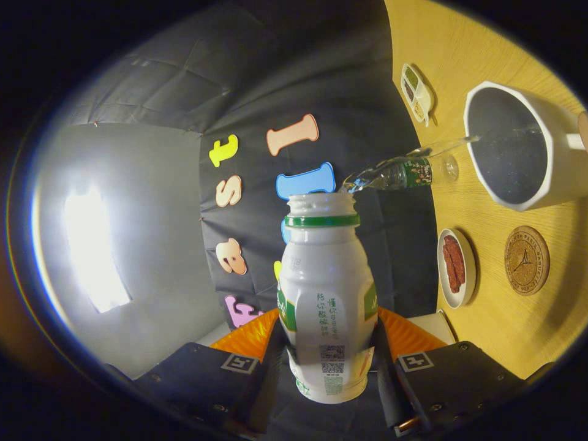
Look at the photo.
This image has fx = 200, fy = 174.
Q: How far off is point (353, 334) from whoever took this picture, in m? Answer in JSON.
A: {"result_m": 0.081}
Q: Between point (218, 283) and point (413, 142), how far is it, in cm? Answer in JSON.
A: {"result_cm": 128.5}
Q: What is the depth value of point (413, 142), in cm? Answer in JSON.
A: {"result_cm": 57.7}
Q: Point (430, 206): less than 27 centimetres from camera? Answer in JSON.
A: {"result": false}
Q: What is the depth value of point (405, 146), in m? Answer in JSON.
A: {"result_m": 0.593}
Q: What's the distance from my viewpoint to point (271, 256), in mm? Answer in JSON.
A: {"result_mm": 899}
